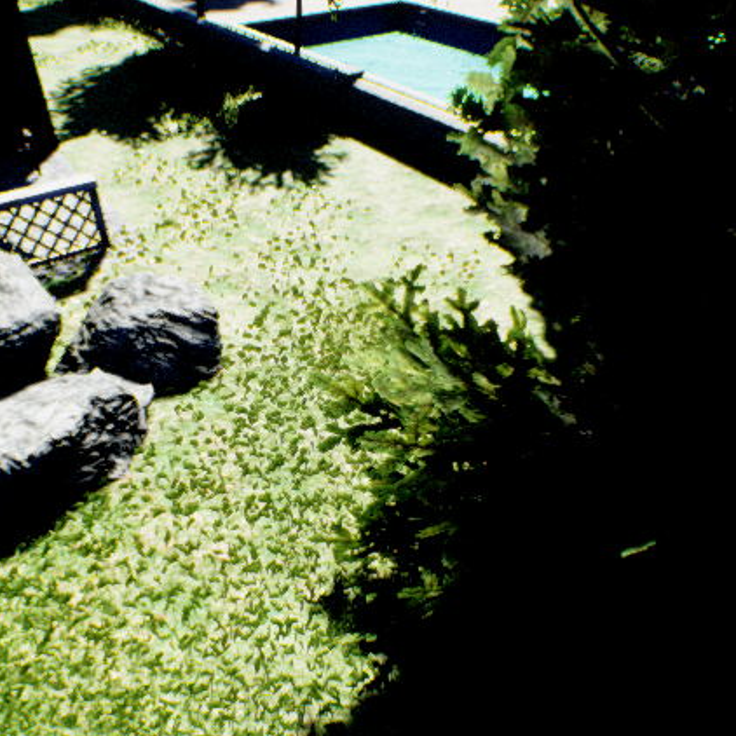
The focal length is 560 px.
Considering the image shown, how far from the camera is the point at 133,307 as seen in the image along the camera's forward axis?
6.29m

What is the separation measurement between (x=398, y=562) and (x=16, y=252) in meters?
6.81

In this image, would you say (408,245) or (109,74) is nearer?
(408,245)

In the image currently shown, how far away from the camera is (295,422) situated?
19.1 ft

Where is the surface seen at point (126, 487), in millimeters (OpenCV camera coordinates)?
(-2323, 1145, 5020)

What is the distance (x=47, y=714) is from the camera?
11.3ft

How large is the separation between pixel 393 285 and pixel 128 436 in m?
3.02

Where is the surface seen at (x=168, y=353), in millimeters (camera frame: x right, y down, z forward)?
(-2243, -163, 6032)

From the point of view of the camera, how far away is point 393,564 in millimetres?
4742

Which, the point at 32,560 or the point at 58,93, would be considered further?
the point at 58,93

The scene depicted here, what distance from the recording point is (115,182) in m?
10.1

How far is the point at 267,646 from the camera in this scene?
4.07 m

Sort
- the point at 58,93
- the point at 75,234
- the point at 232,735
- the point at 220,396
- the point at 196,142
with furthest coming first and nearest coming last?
the point at 58,93 → the point at 196,142 → the point at 75,234 → the point at 220,396 → the point at 232,735

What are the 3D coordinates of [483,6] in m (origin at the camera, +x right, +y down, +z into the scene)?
(4.22, -13.77, 23.63)

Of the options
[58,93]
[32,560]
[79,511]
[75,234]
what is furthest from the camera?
[58,93]

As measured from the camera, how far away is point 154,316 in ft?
19.9

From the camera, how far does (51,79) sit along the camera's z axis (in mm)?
14588

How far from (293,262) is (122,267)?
2.51 metres

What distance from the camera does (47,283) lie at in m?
7.50

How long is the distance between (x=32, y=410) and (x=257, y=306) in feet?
10.8

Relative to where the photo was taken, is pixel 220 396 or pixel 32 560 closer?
pixel 32 560

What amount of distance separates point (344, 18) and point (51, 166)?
1602 centimetres

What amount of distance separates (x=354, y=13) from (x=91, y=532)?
77.1ft
